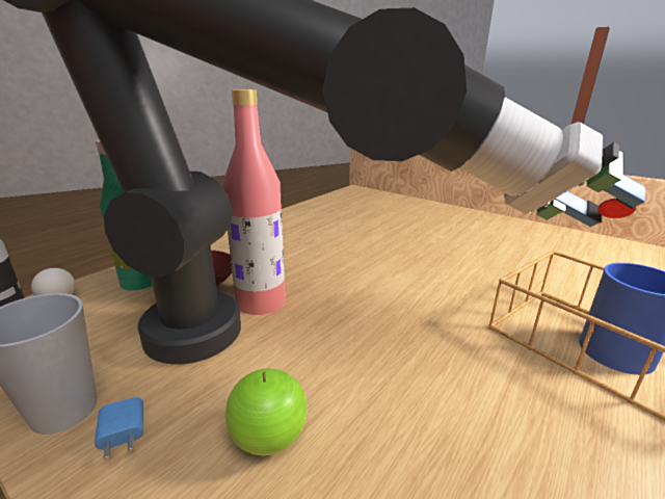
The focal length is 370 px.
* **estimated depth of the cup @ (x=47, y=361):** 32.4 centimetres.
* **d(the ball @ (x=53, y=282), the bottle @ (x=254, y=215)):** 32.3 centimetres.
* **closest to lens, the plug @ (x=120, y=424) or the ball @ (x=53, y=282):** The plug.
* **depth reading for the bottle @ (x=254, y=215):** 48.1 centimetres.
